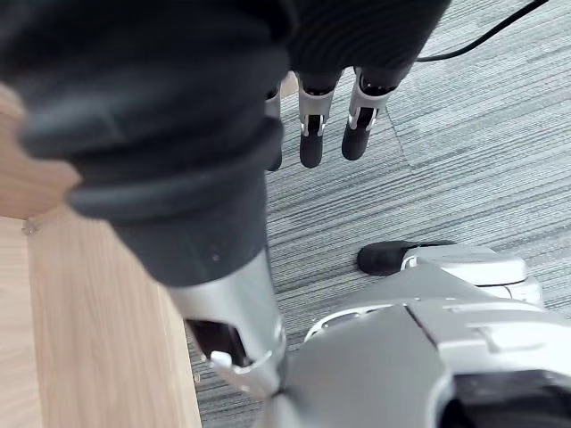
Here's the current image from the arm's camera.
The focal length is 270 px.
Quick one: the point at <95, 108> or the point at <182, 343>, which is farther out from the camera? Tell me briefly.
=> The farther one is the point at <182, 343>.
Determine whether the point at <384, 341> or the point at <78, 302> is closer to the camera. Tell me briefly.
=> The point at <384, 341>.
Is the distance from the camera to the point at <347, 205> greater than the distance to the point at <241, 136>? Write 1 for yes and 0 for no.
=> 1
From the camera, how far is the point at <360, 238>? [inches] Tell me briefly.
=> Around 22.9 inches.
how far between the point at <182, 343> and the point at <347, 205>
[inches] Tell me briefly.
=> About 19.1 inches.
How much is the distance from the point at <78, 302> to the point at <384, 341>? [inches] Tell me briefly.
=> Roughly 30.1 inches in a straight line.
